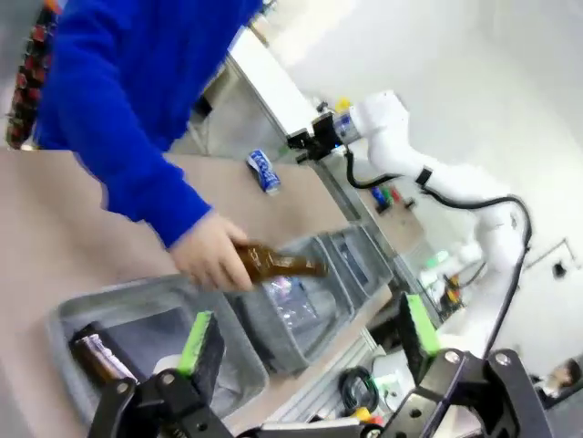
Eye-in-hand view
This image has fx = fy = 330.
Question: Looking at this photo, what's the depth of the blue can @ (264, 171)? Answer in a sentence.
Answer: The camera is 955 millimeters from the blue can @ (264, 171).

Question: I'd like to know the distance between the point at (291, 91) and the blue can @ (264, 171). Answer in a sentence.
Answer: It comes to 1067 millimeters.

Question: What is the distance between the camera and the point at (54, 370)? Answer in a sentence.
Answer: It's about 321 millimeters away.

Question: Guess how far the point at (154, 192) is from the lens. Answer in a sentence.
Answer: That's 391 millimeters.

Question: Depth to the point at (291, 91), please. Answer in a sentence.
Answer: I'd say 1823 millimeters.

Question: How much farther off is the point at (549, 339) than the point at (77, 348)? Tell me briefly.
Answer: 2396 millimeters.

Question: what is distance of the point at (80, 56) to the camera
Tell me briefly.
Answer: Roughly 354 millimeters from the viewpoint.

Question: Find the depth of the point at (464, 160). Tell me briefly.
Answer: Close to 3035 millimeters.

